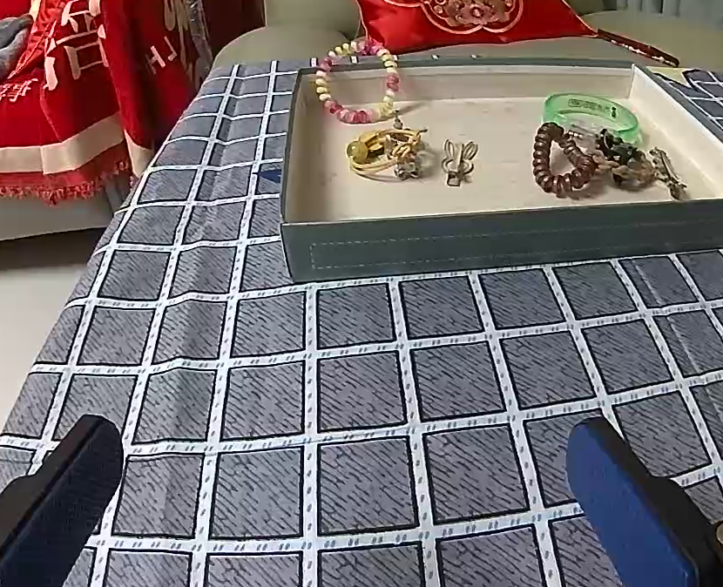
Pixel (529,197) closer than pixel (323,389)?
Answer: Nope.
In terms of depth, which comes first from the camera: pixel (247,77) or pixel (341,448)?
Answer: pixel (341,448)
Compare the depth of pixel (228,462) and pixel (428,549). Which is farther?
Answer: pixel (228,462)
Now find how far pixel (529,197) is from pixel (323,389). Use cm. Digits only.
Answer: 17.1
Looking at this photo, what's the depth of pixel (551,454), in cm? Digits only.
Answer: 18.7
